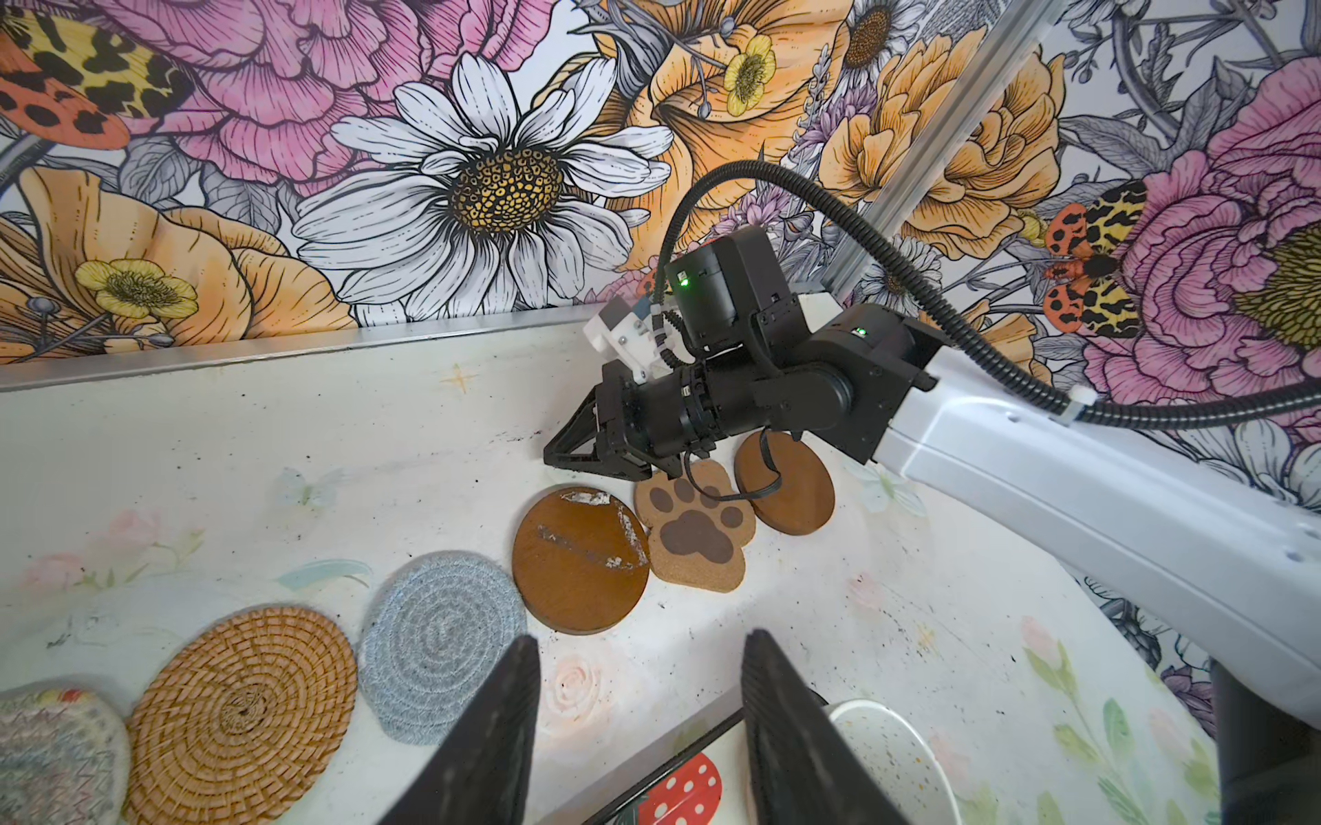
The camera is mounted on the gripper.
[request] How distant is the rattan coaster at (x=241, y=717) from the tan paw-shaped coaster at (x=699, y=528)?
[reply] 32.4 cm
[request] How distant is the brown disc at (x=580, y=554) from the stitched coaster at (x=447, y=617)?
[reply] 10.1 cm
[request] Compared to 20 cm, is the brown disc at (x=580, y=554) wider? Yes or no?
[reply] no
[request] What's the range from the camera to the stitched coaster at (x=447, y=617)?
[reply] 31.9 cm
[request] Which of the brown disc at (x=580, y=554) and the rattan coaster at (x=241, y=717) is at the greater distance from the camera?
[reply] the brown disc
